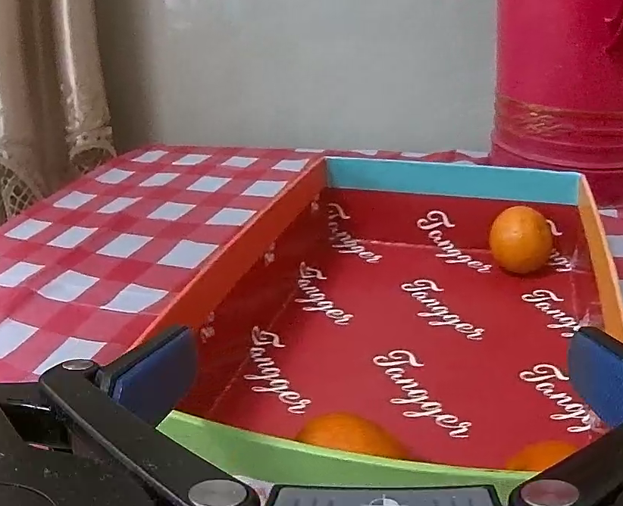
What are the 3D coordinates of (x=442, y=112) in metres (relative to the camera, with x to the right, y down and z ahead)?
(0.135, -0.145, 0.564)

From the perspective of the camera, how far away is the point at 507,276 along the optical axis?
324 millimetres

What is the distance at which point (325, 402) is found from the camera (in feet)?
0.800

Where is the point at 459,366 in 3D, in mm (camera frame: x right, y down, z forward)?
(68, 54, 257)

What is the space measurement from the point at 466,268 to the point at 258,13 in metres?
0.399

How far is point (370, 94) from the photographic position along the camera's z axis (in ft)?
1.909

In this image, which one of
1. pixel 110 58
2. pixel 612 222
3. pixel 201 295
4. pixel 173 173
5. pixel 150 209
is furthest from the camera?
pixel 110 58

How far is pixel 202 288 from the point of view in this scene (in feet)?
0.775

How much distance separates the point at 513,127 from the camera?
42.5 centimetres

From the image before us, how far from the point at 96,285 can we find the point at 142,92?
15.79 inches

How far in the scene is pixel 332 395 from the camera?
0.811ft

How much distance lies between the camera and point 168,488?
6.6 cm

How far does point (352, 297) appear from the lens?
32.1 cm

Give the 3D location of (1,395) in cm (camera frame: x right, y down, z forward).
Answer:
(-5.7, 2.7, 9.1)

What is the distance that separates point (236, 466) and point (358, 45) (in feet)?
1.631

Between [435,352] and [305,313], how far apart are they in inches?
2.99

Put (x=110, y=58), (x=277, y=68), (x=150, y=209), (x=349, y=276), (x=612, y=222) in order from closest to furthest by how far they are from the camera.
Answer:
(x=349, y=276) < (x=612, y=222) < (x=150, y=209) < (x=277, y=68) < (x=110, y=58)

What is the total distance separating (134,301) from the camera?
1.085 ft

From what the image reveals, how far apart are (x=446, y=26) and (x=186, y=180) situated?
29.9cm

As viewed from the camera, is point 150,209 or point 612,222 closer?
point 612,222

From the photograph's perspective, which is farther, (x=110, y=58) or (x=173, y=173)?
(x=110, y=58)

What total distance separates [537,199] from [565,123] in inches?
3.92

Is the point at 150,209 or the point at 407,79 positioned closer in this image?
the point at 150,209
